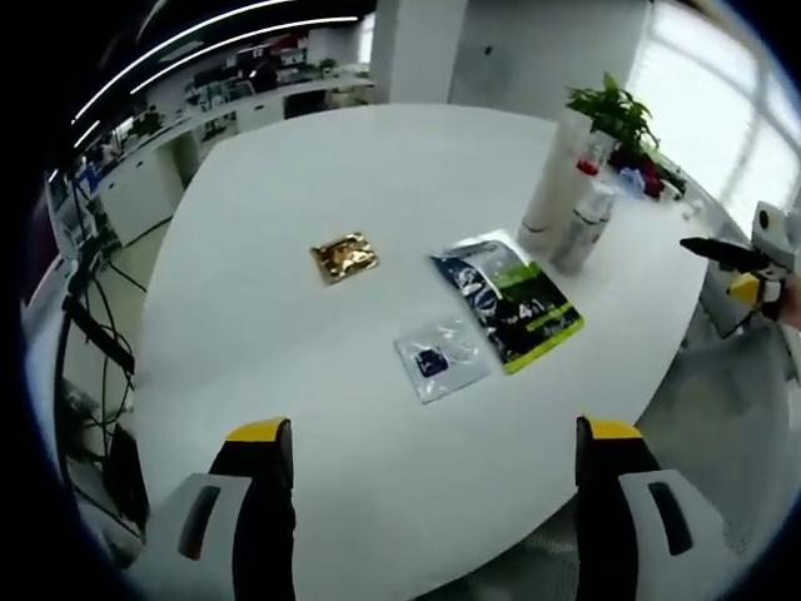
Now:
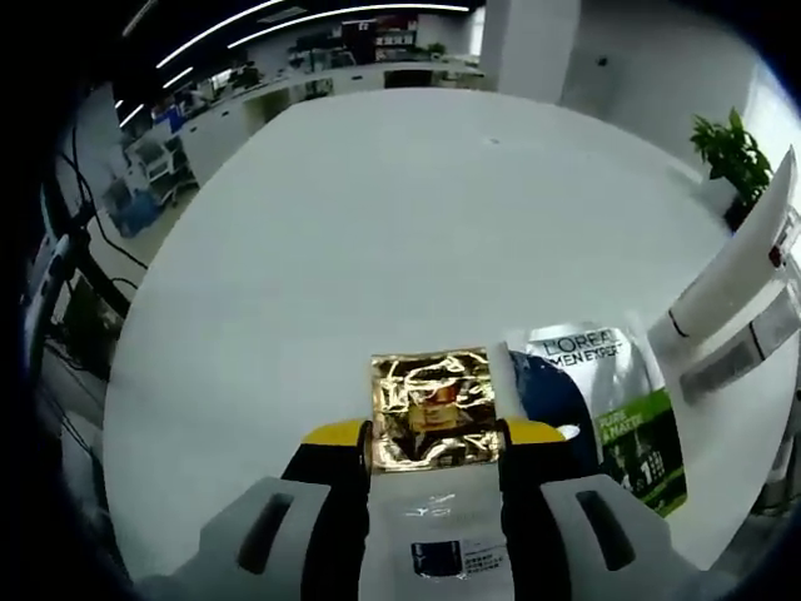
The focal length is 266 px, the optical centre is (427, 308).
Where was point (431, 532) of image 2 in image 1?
[422, 348]
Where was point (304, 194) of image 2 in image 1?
[276, 209]
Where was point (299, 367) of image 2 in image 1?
[320, 293]
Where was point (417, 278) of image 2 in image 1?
[370, 238]
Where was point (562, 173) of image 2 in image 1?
[447, 162]
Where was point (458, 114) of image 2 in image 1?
[364, 132]
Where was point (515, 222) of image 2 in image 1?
[418, 200]
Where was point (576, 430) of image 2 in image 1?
[478, 285]
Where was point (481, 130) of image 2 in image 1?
[384, 143]
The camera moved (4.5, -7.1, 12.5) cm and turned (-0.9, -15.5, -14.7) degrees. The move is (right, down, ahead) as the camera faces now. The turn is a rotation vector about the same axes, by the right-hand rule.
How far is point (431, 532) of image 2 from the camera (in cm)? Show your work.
In image 1: (422, 348)
Lens distortion: too large to triangulate
Depth by eye: about 9.3 cm
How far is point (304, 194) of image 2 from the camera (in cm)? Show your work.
In image 1: (276, 209)
Lens distortion: too large to triangulate
Depth by eye: about 23.9 cm
